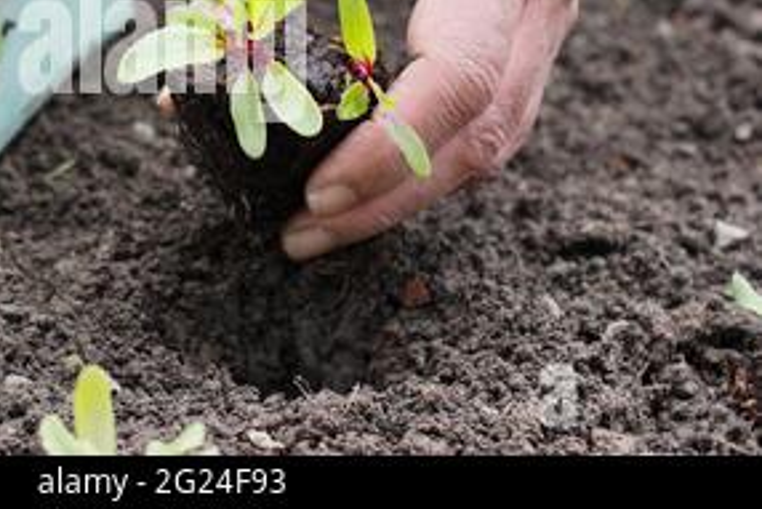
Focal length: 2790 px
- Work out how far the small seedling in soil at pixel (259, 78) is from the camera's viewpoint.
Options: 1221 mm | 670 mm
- 670 mm
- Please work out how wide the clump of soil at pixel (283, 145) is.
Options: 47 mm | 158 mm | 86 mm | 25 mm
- 47 mm
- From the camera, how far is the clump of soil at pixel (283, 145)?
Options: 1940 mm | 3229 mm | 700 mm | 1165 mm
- 700 mm
